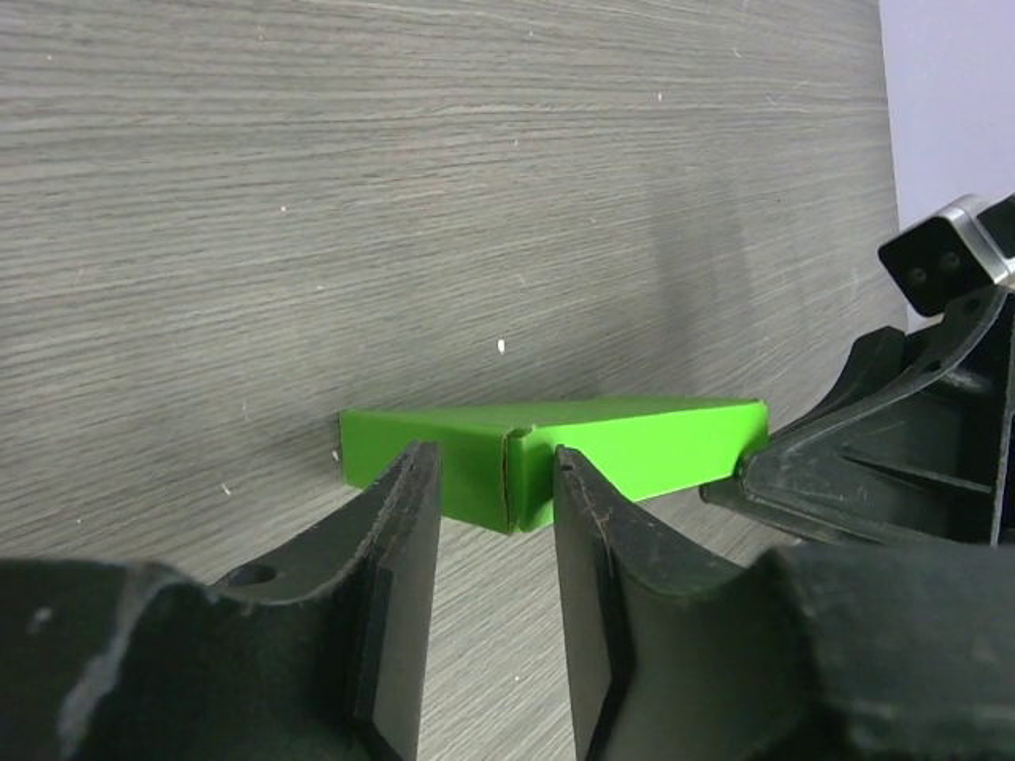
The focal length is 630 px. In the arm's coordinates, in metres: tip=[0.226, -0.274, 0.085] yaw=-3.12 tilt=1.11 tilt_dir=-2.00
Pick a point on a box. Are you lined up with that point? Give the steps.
Box: at (657, 447)
Spot straight below the gripper: (495, 460)
Offset right in the image ≈ 0.059 m
Offset up in the image ≈ 0.001 m
Image right, in the arm's axes = (cos(yaw), sin(yaw)) = (cos(-3.12), sin(-3.12)) = (-1.000, -0.022)
Image up, in the arm's axes = (-sin(yaw), cos(yaw)) = (0.022, -1.000)
Move = offset right × image right + offset up × image up = 0.059 × (-1.000, -0.022) + 0.001 × (0.022, -1.000) = (-0.059, -0.002) m
Goal = tip + move = (0.226, -0.274) + (-0.059, -0.002) = (0.167, -0.276) m
Distance to move = √((-0.059)² + (-0.002)²) = 0.059 m
Lined up (within 0.02 m)? 0.059 ≥ 0.02, so no
